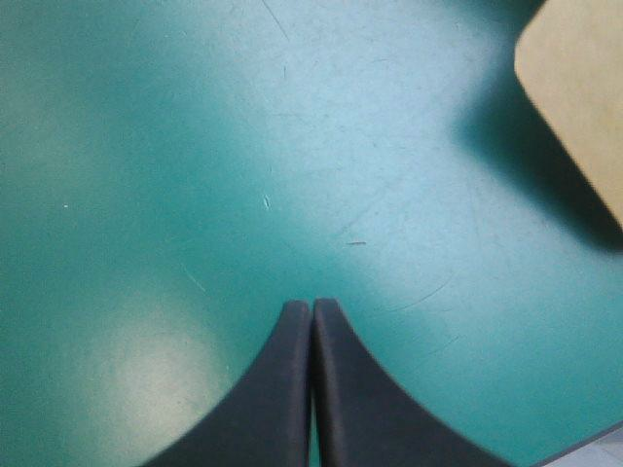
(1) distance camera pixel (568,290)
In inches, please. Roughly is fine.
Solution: 9 inches
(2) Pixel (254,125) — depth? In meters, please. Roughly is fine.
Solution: 0.25 meters
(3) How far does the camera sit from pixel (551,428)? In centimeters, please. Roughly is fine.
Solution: 22 centimeters
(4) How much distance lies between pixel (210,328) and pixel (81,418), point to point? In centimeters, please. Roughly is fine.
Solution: 8 centimeters
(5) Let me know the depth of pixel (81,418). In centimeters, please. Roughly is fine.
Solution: 24 centimeters
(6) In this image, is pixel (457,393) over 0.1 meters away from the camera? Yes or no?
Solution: yes
